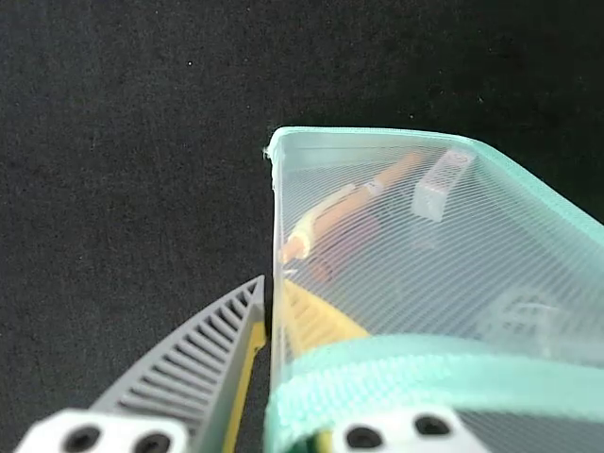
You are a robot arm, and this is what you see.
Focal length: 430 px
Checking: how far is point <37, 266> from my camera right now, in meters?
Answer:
Somewhere near 0.264 m.
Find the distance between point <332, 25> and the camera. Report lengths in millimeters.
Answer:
Somewhere near 241 mm.
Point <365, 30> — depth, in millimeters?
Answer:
It's roughly 241 mm from the lens.
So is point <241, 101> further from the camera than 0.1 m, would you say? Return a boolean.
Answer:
True
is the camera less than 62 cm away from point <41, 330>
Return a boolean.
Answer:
True
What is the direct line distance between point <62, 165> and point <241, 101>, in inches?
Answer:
approx 4.4 in
